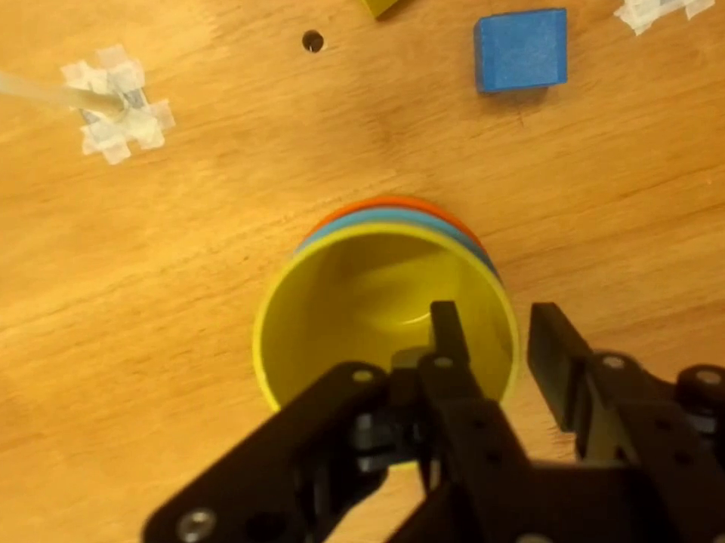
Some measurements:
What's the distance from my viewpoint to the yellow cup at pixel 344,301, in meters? 0.248 m.
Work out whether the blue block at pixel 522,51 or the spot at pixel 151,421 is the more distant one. Probably the spot at pixel 151,421.
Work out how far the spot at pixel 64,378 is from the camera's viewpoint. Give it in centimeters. Somewhere near 32.1 cm.
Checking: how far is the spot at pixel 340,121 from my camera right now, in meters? Estimated at 0.267 m.
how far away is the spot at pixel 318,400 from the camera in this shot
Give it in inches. 4.4 in.
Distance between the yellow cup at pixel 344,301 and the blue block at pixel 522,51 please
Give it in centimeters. ~12.9 cm
